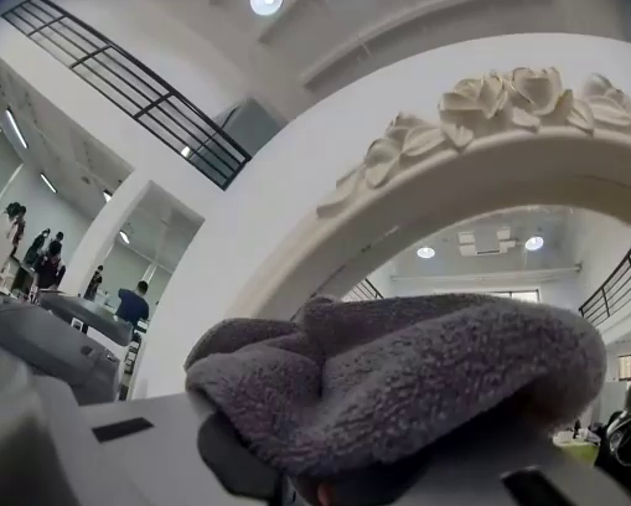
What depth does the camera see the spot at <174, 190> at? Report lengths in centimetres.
Estimated at 175 cm.

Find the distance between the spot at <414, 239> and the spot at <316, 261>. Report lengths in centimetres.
Approximately 8 cm.

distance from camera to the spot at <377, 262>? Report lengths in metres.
0.15 m or so.

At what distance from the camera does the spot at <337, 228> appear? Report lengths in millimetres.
Depth: 131 mm.

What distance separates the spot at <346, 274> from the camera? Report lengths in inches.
6 in or so.

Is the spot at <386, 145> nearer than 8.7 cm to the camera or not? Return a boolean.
false

